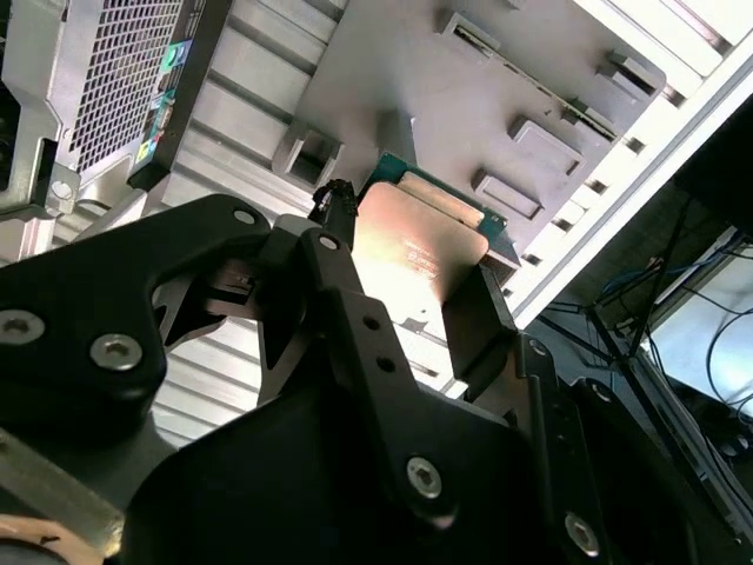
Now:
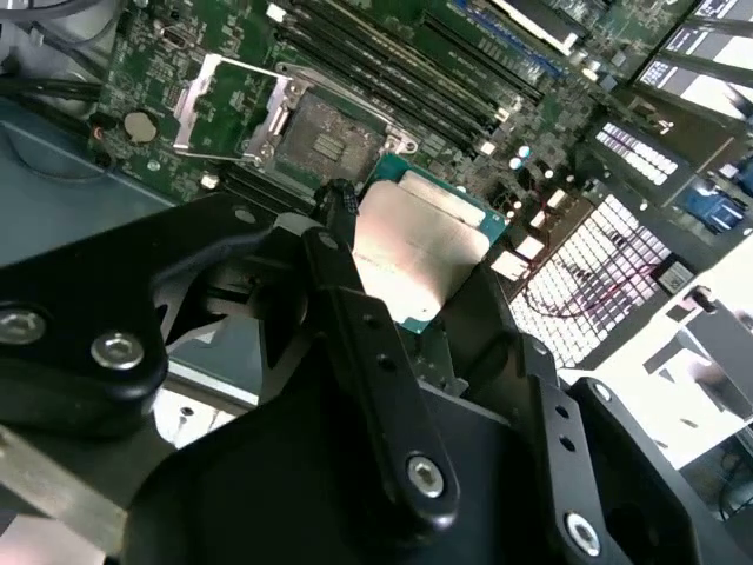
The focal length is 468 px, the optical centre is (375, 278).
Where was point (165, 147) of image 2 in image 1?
out of view
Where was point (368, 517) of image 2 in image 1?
on the gripper
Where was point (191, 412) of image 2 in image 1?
out of view
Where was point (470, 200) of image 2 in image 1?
moved
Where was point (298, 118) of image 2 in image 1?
out of view
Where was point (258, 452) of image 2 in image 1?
on the gripper
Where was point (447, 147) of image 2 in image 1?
out of view
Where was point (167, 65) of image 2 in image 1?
out of view
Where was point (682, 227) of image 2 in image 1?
out of view
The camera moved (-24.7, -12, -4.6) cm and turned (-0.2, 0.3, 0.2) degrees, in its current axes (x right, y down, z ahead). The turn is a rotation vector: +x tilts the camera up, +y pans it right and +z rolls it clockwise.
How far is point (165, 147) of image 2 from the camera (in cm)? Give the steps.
Same point in image 1: out of view, so can't triangulate
Estimated depth ≈ 31.7 cm
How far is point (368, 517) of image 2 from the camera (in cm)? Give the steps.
Same point in image 1: it moves with the camera, so can't triangulate
Estimated depth ≈ 6.2 cm
